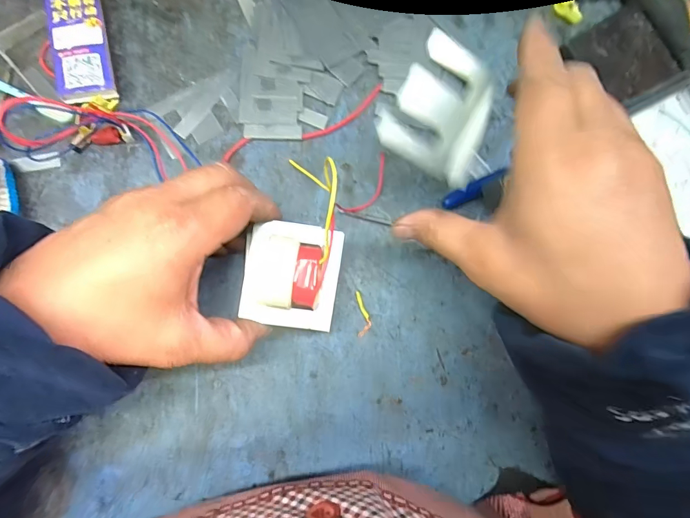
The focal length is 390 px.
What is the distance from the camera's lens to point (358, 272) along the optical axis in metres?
0.297

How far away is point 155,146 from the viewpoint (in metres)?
0.293

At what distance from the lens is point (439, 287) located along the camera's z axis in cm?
30.0

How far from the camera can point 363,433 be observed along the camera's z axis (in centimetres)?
28.2

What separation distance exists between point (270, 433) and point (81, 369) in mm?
137

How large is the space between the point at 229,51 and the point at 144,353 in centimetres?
23.7

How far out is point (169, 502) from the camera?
26.6 cm

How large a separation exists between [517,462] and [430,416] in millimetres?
74

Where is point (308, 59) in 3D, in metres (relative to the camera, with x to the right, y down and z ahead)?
(-0.029, -0.157, 0.309)

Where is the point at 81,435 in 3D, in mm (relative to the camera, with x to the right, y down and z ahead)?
(-177, 119, 266)

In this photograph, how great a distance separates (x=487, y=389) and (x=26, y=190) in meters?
0.364

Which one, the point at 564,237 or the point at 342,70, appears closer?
the point at 564,237

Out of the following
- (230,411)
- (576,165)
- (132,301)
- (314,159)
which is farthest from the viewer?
(314,159)

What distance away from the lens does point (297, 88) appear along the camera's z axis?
307 mm

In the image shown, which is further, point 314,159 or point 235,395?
point 314,159

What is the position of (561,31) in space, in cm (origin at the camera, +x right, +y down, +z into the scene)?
(19.0, -19.9, 34.1)

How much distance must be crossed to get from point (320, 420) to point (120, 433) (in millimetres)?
136

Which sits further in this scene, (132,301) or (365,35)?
(365,35)

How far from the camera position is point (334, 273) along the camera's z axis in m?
0.262

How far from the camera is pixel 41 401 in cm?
17.6

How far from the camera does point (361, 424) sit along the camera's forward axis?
0.282 metres

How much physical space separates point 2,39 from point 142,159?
0.416ft

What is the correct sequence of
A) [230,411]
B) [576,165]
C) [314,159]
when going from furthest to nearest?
[314,159] > [230,411] > [576,165]
